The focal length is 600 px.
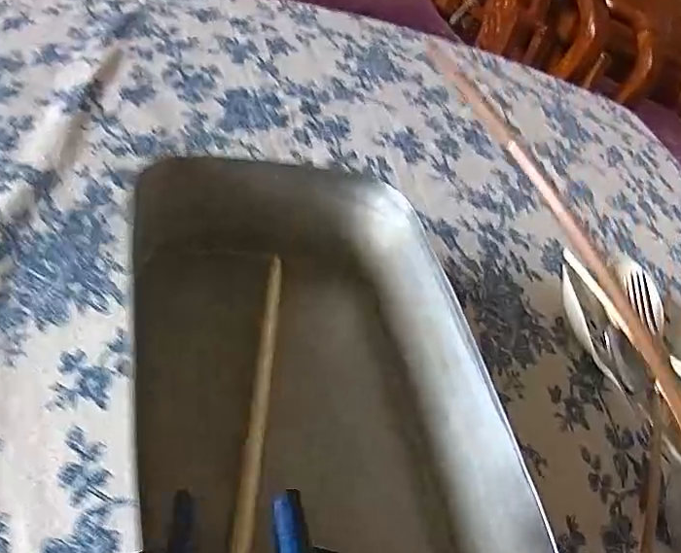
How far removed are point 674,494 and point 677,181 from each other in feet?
1.626

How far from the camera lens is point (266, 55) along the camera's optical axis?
0.476m

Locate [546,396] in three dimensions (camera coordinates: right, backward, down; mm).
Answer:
(105, -286, 57)

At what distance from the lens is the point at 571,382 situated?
0.301 m

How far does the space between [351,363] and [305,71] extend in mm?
304

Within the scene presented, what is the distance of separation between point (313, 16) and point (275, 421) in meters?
0.503

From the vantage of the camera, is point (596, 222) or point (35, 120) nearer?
point (35, 120)

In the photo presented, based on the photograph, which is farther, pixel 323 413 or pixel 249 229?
pixel 249 229

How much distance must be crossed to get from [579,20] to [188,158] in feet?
2.632

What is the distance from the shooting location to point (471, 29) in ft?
3.650

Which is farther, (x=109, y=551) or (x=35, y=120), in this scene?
(x=35, y=120)

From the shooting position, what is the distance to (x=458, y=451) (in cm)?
21.2

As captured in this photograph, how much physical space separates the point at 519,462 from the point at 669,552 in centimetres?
14.5

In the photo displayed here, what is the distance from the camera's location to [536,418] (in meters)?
0.273

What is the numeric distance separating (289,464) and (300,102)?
29.2 cm

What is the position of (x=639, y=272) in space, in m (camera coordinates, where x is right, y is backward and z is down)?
(0.196, -0.356, -0.008)

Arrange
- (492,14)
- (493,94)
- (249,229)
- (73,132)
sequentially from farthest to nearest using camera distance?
1. (492,14)
2. (493,94)
3. (73,132)
4. (249,229)

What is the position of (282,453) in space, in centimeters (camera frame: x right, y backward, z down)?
(-2.1, -21.4, 6.5)

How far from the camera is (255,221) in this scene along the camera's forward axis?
0.266 metres

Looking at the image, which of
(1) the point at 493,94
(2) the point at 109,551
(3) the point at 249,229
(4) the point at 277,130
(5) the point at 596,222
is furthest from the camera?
(1) the point at 493,94

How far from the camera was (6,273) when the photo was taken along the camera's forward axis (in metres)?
0.232

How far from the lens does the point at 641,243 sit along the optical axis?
460mm

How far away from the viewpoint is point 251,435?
0.701 ft
